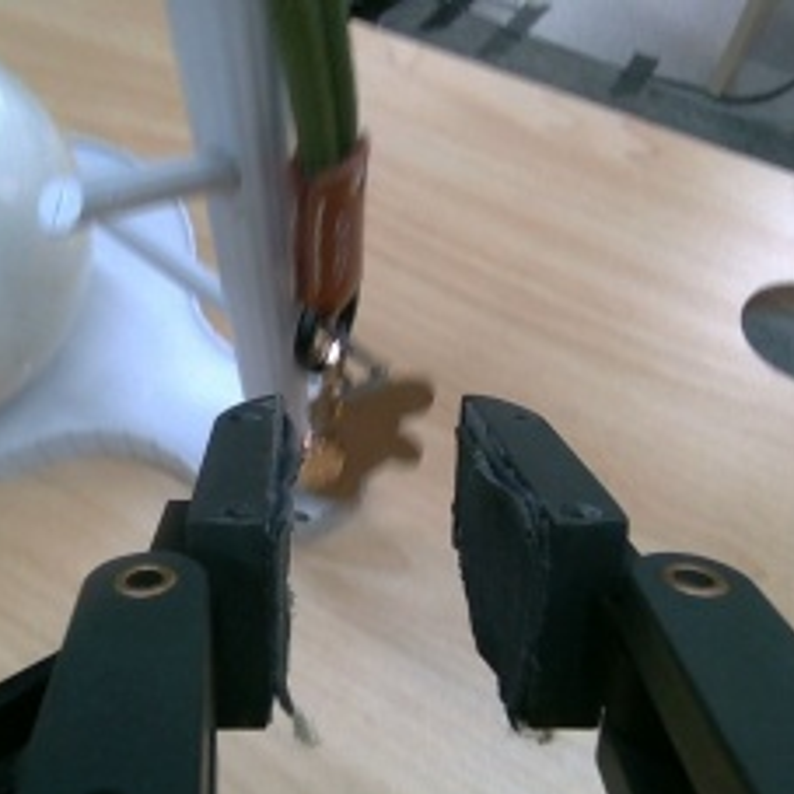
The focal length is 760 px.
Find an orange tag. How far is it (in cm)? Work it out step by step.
Pixel: (327, 194)
Opposite edges: (295, 227), (362, 227)
Span in the image = 362 - 295 = 67 px
True span ≈ 1.4 cm
Distance from the camera = focal length · true span / span in the image = 760 · 1.4 / 67 = 15.9 cm
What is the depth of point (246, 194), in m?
0.149
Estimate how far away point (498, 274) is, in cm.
30.7
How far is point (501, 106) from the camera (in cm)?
36.3
